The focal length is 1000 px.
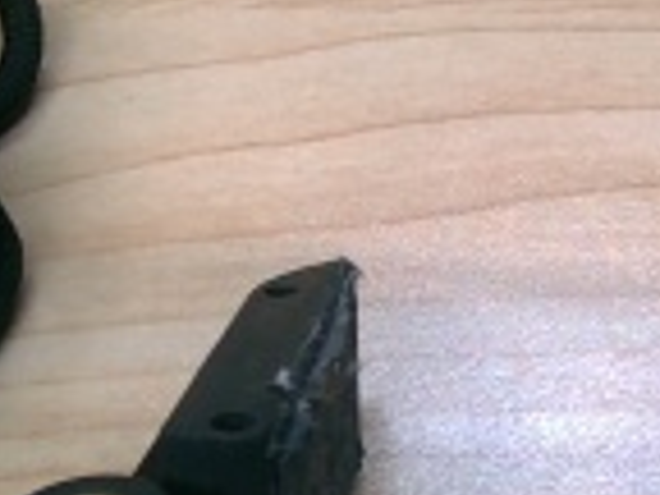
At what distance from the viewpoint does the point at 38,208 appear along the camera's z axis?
0.450ft

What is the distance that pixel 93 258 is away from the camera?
0.132 metres

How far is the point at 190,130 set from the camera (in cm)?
14.2

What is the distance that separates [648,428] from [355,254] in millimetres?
43

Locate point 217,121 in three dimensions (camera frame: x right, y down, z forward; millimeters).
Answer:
(-15, -17, 142)

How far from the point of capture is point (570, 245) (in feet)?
0.409

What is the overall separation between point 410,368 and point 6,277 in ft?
0.163

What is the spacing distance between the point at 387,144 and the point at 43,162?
4.6cm

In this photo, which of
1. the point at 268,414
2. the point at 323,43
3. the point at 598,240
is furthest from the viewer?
the point at 323,43

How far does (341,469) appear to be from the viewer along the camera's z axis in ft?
0.291

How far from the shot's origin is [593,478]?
0.108 metres

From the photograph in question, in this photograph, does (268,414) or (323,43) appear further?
(323,43)

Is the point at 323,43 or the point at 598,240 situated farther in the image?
the point at 323,43

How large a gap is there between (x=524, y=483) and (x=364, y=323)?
28 mm

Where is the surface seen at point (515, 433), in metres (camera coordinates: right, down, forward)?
(0.021, 0.021, 0.112)

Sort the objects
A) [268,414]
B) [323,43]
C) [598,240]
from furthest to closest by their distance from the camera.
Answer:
[323,43] > [598,240] > [268,414]

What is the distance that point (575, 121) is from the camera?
13.6 cm

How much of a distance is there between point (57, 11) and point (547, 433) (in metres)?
0.096

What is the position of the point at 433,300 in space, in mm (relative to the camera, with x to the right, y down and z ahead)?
(13, 7, 123)

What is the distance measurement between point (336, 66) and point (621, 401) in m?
0.064

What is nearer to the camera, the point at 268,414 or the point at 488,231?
the point at 268,414

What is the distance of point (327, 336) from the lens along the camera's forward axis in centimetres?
8.8

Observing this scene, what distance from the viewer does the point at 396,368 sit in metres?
0.118
